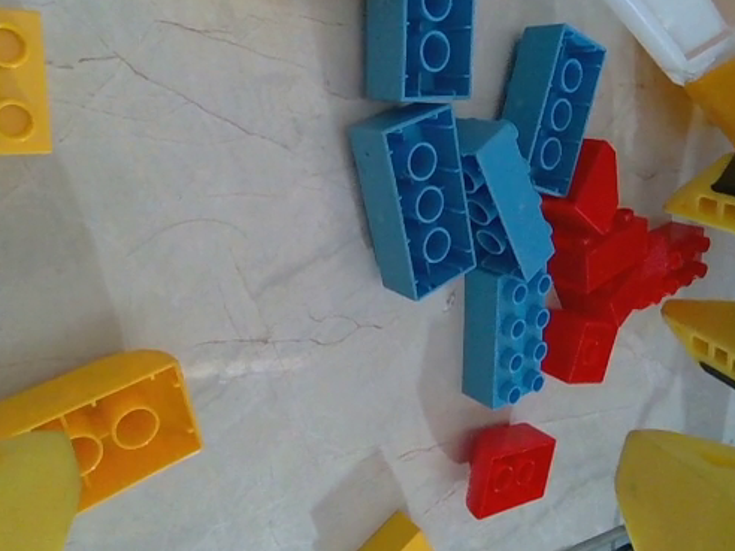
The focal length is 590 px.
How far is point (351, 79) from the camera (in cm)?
20.3
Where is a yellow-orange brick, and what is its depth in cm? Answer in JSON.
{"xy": [114, 424], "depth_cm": 15.8}
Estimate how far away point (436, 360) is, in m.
0.259
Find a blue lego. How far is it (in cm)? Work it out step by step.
Pixel: (419, 199)
Edge pixels: (366, 212), (465, 191)
Size in the image = √((465 − 366)² + (212 − 191)²) = 101 px
Real size ≈ 3.7 cm
Distance = focal length × real size ÷ size in the image = 590 × 3.7 ÷ 101 = 21.6 cm
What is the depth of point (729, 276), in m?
0.417
